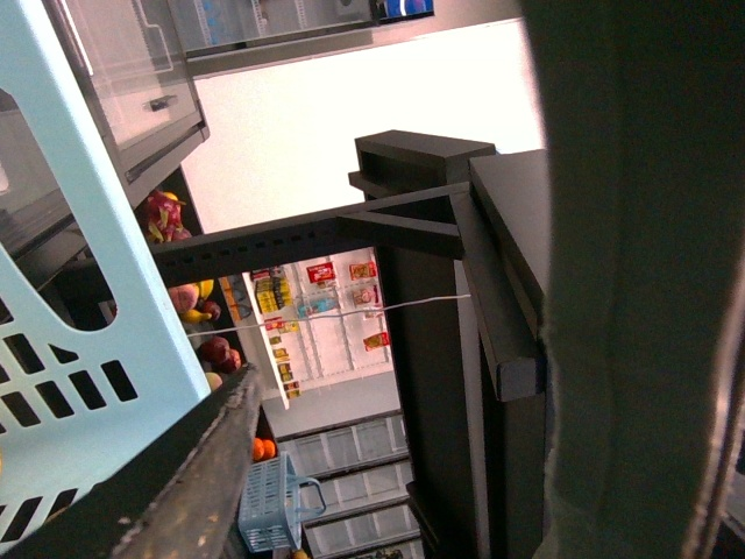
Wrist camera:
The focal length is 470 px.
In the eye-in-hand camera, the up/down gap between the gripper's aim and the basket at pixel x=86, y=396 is four inches down.
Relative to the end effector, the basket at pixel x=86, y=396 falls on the left.
